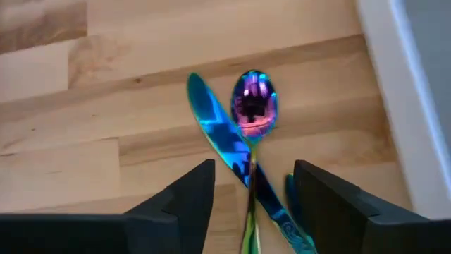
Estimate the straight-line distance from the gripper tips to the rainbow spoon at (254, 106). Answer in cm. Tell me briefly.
My estimate: 5.1 cm.

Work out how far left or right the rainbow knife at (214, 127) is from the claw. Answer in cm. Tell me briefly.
Estimate: 1.9 cm left.

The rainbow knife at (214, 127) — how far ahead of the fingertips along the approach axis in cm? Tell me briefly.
Approx. 5.0 cm.

